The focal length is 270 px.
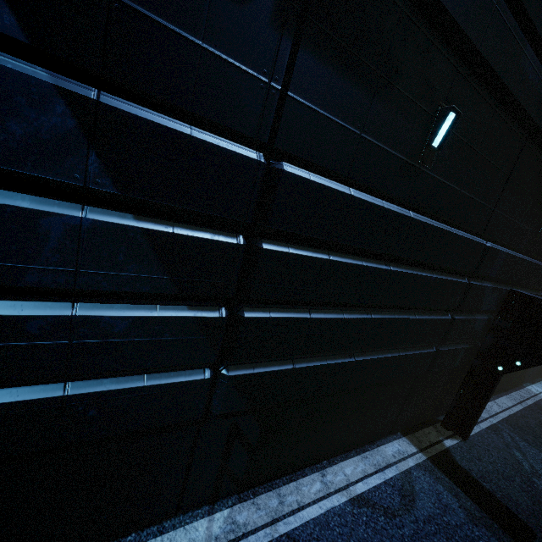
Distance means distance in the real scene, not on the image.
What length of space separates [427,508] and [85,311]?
313 inches

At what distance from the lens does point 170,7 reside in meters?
2.33

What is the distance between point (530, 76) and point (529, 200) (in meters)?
3.43

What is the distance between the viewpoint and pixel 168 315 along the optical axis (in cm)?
306

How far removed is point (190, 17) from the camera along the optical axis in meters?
2.41

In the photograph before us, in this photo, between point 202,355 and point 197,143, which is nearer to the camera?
point 197,143

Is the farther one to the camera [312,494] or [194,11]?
[312,494]

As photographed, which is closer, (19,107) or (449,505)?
(19,107)

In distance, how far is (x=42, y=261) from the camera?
2326 millimetres

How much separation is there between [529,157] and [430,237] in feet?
12.5

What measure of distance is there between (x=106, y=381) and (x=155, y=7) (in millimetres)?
3641

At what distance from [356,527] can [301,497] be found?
1129mm

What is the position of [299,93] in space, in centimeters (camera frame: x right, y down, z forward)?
(33, -205, 313)

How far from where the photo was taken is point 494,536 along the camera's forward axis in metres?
5.83

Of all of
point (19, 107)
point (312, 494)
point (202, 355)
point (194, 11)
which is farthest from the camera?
point (312, 494)

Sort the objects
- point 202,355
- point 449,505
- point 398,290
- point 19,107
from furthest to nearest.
1. point 449,505
2. point 398,290
3. point 202,355
4. point 19,107

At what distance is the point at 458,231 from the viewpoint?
5551 millimetres

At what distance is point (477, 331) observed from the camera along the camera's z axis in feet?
25.6

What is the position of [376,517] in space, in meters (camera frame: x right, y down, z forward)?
(2.16, 5.04, 5.55)

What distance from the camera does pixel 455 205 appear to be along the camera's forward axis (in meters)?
5.45

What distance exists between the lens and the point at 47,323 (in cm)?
250

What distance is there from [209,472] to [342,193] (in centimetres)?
500

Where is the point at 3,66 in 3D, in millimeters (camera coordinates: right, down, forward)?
(-1826, -1398, 1853)
